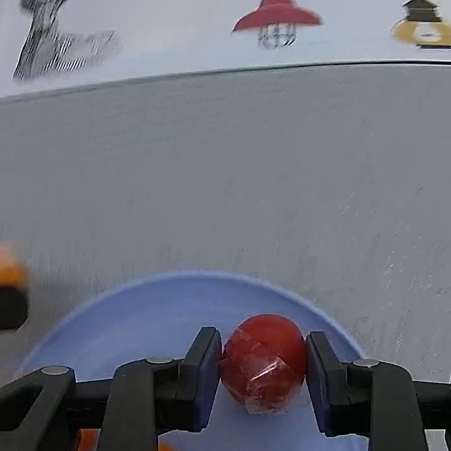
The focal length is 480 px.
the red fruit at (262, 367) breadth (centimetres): 2.5
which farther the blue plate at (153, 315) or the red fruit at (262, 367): blue plate
